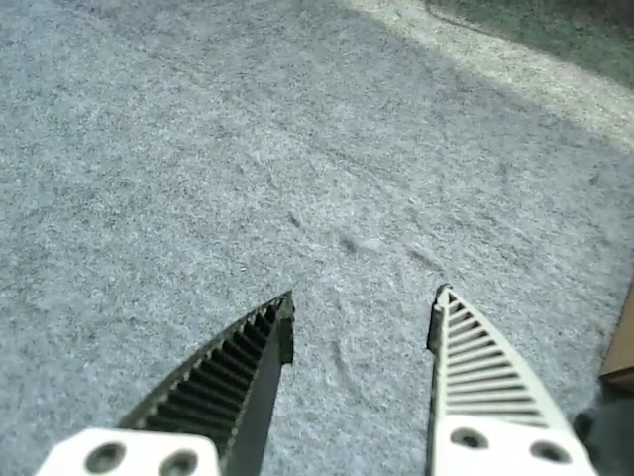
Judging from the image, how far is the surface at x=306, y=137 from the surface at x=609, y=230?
159 millimeters or so.
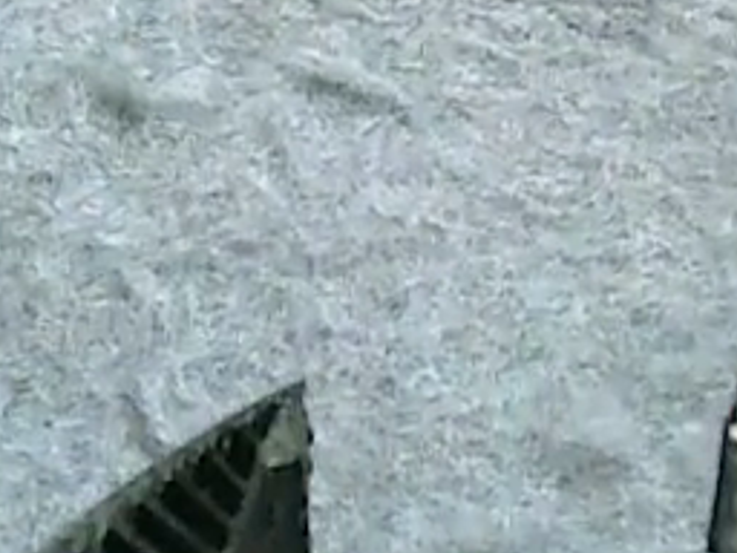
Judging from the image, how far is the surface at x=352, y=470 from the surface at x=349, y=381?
13 millimeters or so.
